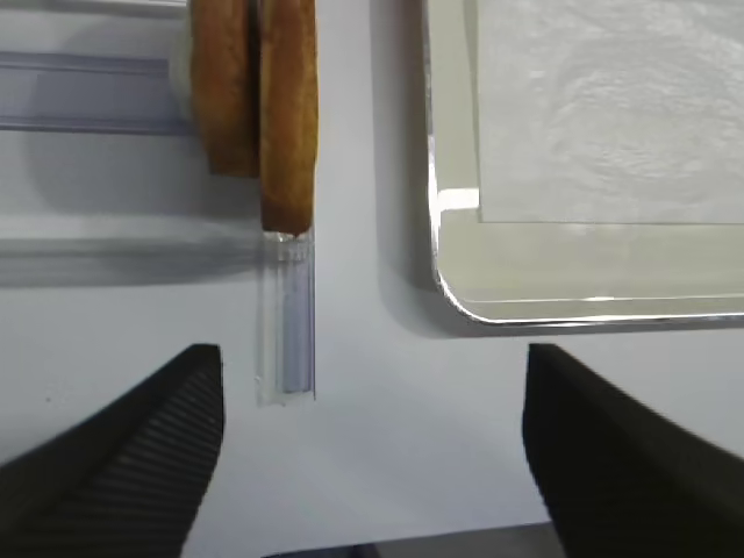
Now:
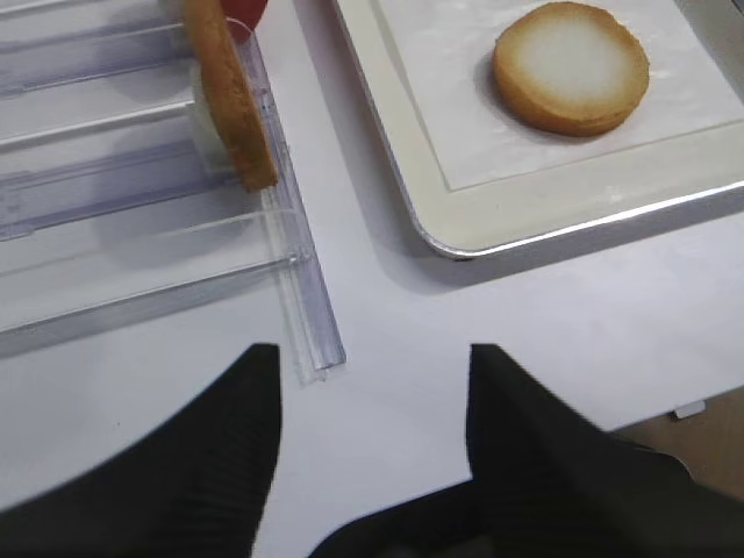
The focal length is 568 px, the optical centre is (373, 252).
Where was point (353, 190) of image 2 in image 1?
[375, 185]
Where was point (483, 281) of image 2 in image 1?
[481, 337]
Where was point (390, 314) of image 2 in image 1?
[373, 347]
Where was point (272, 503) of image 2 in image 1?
[198, 522]
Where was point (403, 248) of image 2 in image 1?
[410, 274]
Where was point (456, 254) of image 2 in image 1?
[464, 311]
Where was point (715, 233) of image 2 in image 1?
[729, 347]
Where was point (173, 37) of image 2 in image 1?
out of view
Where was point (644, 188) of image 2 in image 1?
[682, 278]
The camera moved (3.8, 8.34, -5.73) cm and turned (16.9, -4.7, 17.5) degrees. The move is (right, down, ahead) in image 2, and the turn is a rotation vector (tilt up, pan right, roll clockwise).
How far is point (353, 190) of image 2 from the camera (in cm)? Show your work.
In image 1: (375, 185)
Lens distortion: small
With the camera's turn undone = (375, 185) rotated by (-16.9, 4.7, -17.5) degrees = (427, 347)
Disparity in y = 347 − 190 = 157 px
Pixels from centre = 347 − 252 = 95 px
Depth = (focal length × move down − pixels from centre × move ahead) / disparity = (568 × 8.34 − 95 × (-5.73)) / 157 = (4737.12 − (-544.35)) / 157 = 5281.47 / 157 = 33.6 cm
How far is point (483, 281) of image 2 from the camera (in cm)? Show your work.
In image 1: (481, 337)
Lens distortion: small
With the camera's turn undone = (481, 337) rotated by (-16.9, 4.7, -17.5) degrees = (591, 473)
Disparity in y = 473 − 281 = 192 px
Pixels from centre = 473 − 252 = 221 px
Depth = (focal length × move down − pixels from centre × move ahead) / disparity = (568 × 8.34 − 221 × (-5.73)) / 192 = (4737.12 − (-1266.33)) / 192 = 6003.45 / 192 = 31.3 cm
